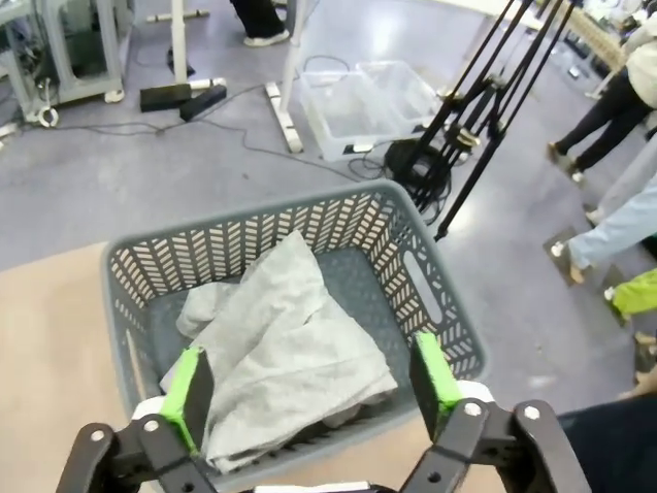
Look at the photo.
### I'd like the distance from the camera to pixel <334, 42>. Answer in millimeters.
Maybe 2373 mm.

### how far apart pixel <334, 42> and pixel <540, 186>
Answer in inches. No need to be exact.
About 66 in apart.

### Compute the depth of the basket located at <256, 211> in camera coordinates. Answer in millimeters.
343 mm, roughly.

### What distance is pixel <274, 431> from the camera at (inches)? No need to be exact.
Pixel <274, 431> sits about 11 in away.

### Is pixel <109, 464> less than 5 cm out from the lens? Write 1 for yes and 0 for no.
0

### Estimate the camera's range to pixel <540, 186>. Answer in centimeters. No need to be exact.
The depth is 205 cm.

